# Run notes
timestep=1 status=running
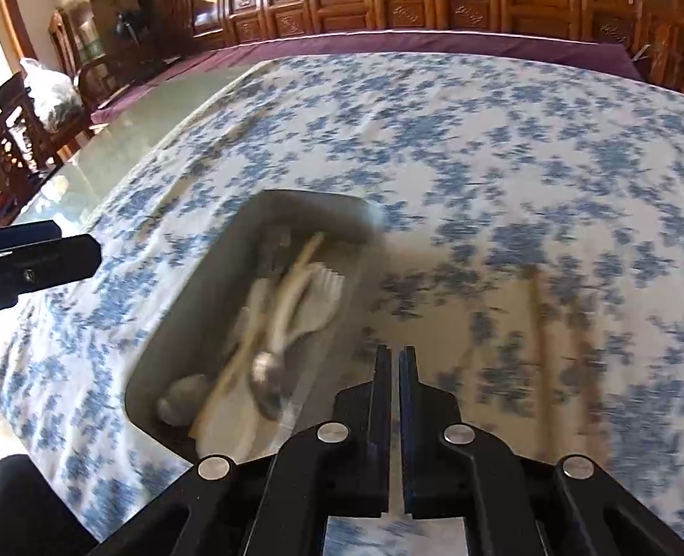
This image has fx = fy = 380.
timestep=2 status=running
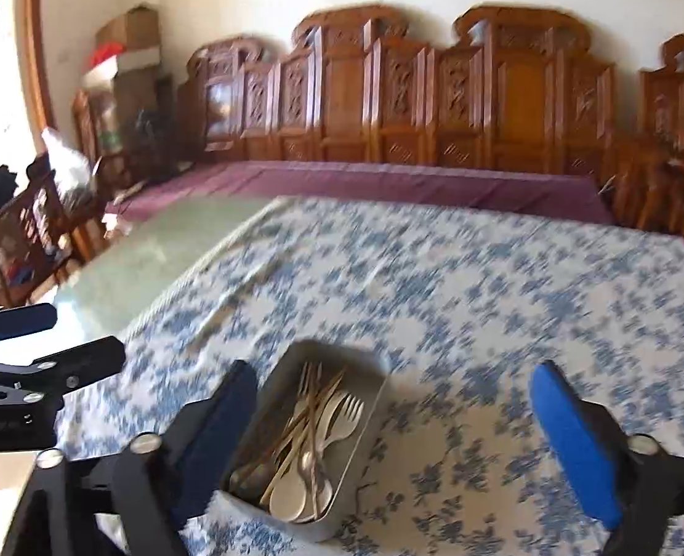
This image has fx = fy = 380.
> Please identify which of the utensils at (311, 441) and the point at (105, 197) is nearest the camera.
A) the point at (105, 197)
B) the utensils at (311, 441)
B
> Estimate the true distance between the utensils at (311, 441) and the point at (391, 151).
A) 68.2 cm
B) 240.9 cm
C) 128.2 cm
C
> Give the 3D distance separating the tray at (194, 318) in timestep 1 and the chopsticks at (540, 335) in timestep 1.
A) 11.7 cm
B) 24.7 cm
B
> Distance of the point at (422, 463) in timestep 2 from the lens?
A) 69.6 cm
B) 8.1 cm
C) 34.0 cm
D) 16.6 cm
C
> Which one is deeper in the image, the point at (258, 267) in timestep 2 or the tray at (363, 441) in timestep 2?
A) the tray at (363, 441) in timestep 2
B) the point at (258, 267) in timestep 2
B
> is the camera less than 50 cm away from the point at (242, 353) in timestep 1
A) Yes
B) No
A
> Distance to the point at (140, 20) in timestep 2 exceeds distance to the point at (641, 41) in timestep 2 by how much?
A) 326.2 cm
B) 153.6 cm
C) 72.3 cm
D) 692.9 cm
C
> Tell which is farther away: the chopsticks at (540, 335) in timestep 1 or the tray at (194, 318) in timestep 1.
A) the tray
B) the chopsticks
A
